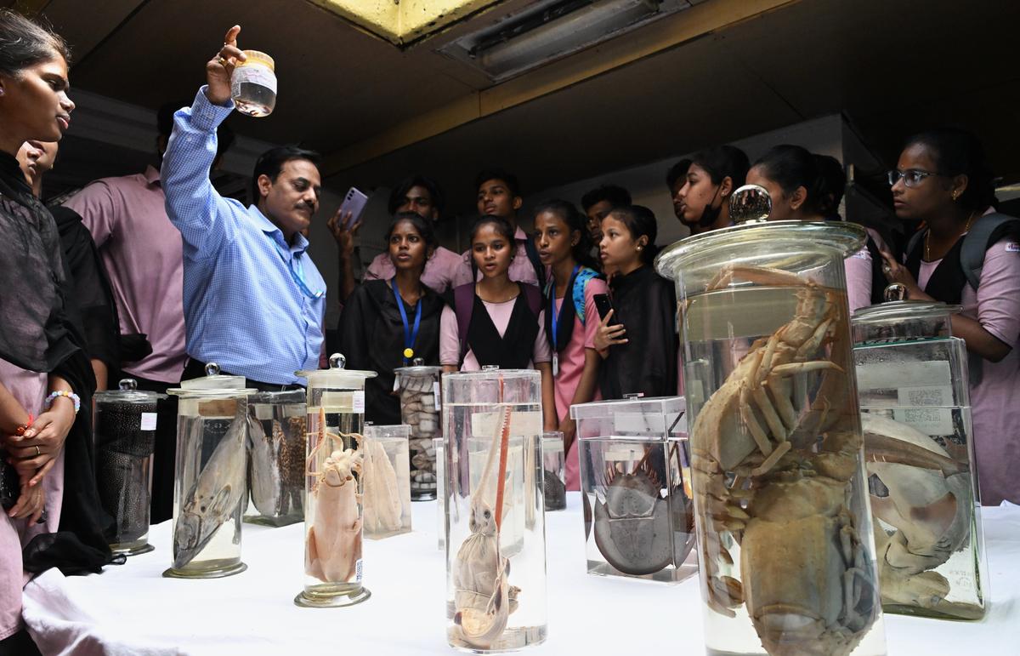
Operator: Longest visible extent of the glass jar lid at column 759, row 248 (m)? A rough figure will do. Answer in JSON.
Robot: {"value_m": 0.2}
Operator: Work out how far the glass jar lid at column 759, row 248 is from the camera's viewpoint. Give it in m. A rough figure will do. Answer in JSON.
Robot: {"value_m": 0.8}
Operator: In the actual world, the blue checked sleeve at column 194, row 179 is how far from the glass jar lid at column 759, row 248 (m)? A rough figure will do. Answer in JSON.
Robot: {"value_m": 1.5}
